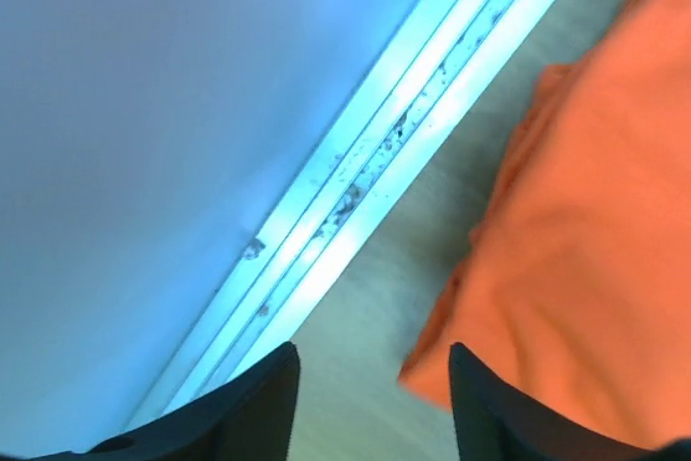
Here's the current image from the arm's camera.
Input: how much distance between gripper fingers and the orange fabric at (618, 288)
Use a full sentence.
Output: From the fingertips, the distance to the orange fabric comes to 10.0cm.
